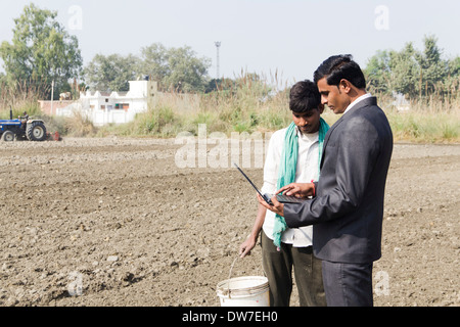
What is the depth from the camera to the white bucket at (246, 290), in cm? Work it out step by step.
Opposite edges: (215, 290), (269, 290)
Real span across the view ≈ 30.3 cm
Span in pixels = 269 - 215 = 54 px
Focal length ≈ 530 px
Distance = focal length · real span / span in pixels = 530 · 30.3 / 54 = 297.4 cm
